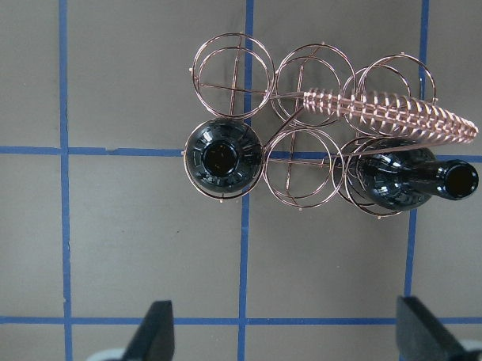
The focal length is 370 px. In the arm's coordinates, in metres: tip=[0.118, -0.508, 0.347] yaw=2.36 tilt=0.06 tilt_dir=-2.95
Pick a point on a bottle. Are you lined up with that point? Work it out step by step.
Bottle: at (224, 150)
Going straight down, the gripper lands at: (255, 202)
Error right in the image: about -0.028 m
Error up in the image: about 0.069 m
Image right, in the arm's axes = (cos(yaw), sin(yaw)) = (cos(2.36), sin(2.36)) = (-0.710, 0.704)
Image up, in the arm's axes = (-sin(yaw), cos(yaw)) = (-0.704, -0.710)
Move = error right * image right + error up * image up = -0.028 * (-0.710, 0.704) + 0.069 * (-0.704, -0.710) = (-0.029, -0.069) m
Goal = tip + move = (0.118, -0.508) + (-0.029, -0.069) = (0.089, -0.577) m
Distance to move = sqrt((-0.029)^2 + (-0.069)^2) = 0.075 m
Lined up (within 0.02 m)? 0.075 >= 0.02, so no
